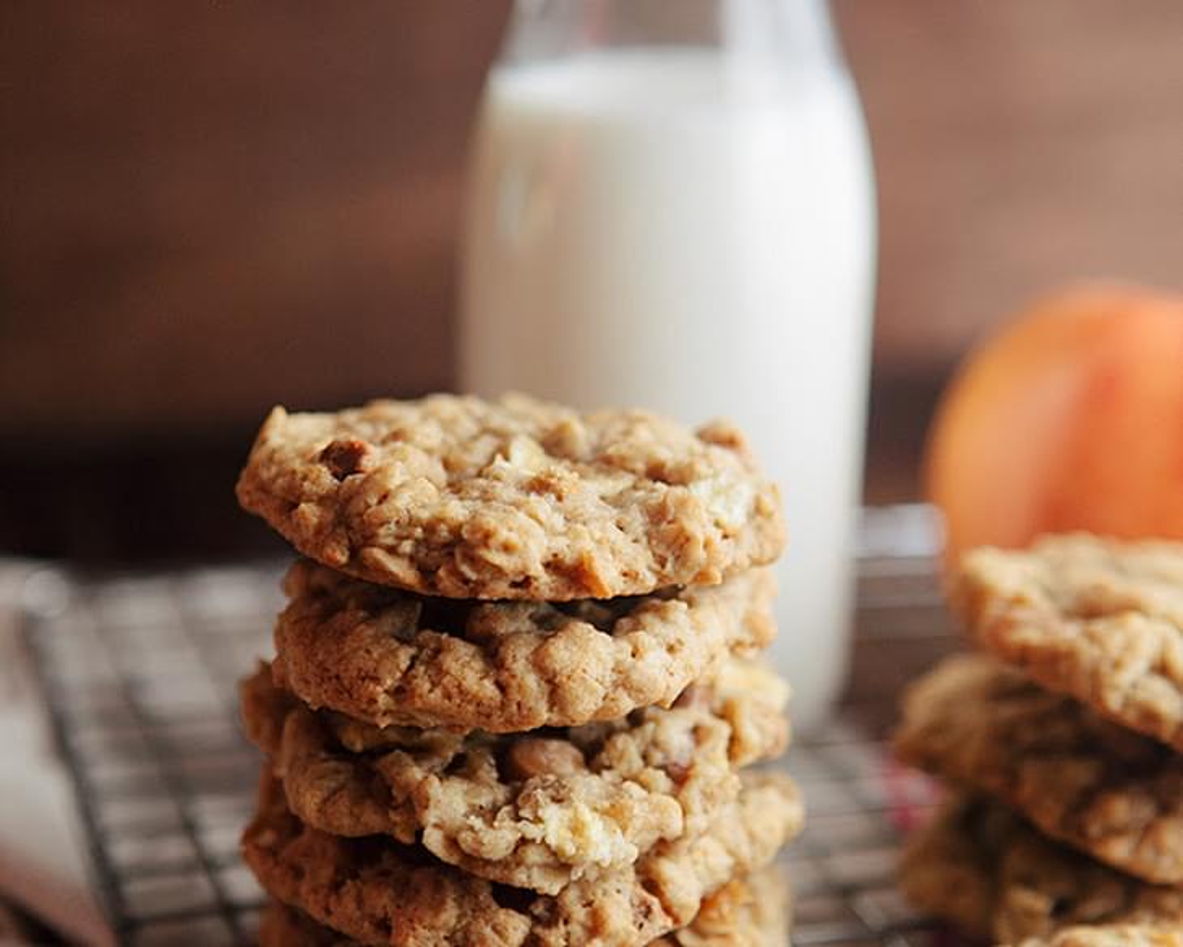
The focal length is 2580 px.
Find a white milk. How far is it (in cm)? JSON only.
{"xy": [689, 282], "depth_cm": 47.1}
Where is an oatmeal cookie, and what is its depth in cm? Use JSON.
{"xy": [511, 497], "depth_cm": 33.9}
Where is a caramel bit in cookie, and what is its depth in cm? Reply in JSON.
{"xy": [543, 758], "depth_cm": 34.3}
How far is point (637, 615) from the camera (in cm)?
34.2
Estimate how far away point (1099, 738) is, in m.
0.389
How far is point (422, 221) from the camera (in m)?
0.624
